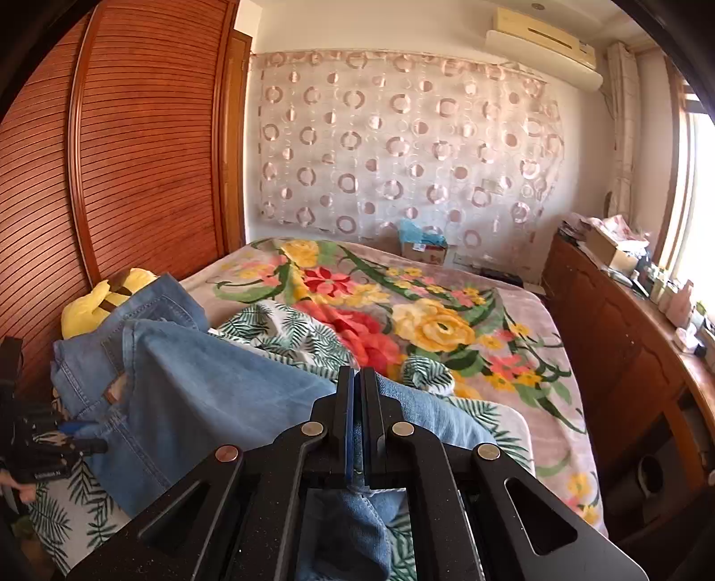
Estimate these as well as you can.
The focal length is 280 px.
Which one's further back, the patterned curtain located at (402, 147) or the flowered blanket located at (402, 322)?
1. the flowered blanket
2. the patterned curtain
2
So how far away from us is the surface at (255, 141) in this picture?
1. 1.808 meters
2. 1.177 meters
1
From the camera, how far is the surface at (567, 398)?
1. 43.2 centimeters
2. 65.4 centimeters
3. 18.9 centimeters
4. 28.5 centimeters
2
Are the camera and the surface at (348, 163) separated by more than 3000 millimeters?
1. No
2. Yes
1
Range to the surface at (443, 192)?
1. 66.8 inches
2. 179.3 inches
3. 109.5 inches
1
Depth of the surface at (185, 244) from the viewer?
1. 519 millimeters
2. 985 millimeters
2
